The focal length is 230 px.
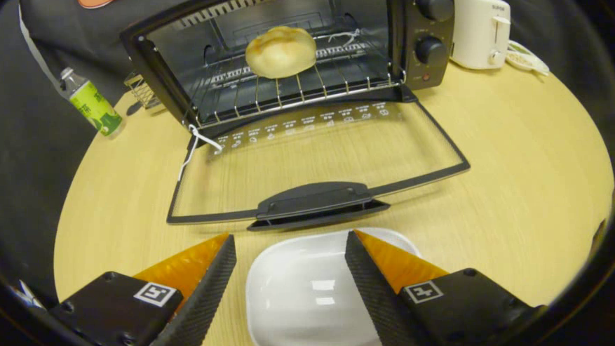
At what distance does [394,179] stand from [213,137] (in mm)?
205

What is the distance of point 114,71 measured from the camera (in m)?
0.410

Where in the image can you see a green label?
(92, 103)

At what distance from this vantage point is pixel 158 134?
1.014 ft

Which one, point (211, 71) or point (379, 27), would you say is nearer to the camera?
point (379, 27)

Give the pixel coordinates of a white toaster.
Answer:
(480,30)

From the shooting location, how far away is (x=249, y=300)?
14.8 centimetres

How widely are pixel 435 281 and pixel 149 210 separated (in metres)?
0.288

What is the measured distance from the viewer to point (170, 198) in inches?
9.09

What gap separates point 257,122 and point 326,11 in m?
0.278

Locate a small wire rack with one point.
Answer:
[142,92]

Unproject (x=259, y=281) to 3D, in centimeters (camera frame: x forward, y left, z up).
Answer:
(16.0, 3.6, -10.2)

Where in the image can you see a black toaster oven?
[427, 29]

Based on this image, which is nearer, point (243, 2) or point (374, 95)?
point (243, 2)

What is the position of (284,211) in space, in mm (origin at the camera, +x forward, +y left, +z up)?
(152, 15, -30)

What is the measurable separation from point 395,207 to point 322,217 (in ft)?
0.236

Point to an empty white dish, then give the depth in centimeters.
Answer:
(306, 307), 14.6 centimeters

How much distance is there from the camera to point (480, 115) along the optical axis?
224 mm

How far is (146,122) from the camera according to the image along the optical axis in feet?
1.114

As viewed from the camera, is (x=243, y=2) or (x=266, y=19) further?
(x=266, y=19)

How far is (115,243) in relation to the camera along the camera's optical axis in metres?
0.197

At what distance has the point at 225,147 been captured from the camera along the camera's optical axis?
0.263 m
